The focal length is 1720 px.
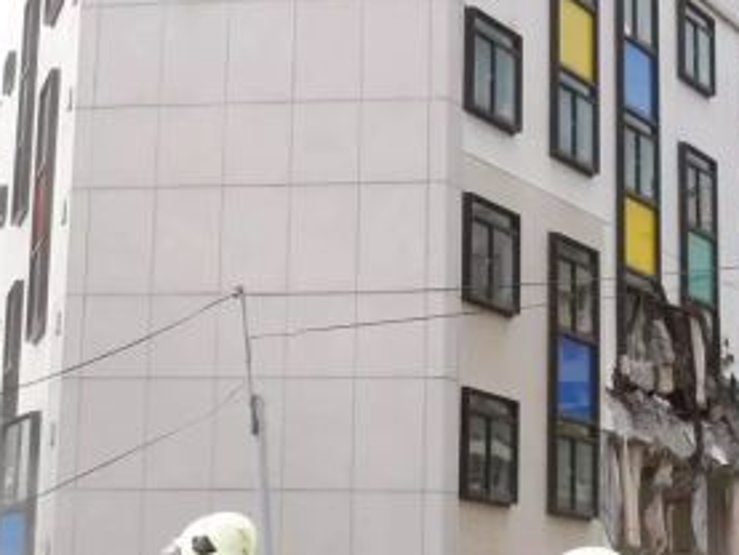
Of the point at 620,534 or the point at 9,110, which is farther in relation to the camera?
the point at 9,110

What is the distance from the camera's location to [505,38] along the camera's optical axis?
29.3 metres

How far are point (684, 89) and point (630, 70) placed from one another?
242cm

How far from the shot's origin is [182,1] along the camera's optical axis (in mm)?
27822

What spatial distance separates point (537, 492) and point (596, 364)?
10.2 feet

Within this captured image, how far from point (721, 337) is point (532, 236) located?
7.16 m

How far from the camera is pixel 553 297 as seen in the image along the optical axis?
29583 mm

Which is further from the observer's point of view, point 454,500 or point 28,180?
point 28,180

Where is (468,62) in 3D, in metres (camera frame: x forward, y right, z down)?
(28.15, 1.61, -3.46)

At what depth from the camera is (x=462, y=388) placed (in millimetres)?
26814

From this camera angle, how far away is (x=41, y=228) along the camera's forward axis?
30349 mm

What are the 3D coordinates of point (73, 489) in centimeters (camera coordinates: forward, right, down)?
(2631, -447, 322)

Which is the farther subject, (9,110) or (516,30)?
(9,110)

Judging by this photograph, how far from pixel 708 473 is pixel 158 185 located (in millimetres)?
12786

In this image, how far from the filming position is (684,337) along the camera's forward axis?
32989 millimetres

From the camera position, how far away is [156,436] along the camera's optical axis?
26.2 m

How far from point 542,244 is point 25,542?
32.7 ft

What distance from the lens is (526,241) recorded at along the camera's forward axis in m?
29.2

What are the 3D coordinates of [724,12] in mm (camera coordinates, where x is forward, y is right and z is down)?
(37133, 7639, -5695)

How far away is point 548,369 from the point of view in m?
29.1

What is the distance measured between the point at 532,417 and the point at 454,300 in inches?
118
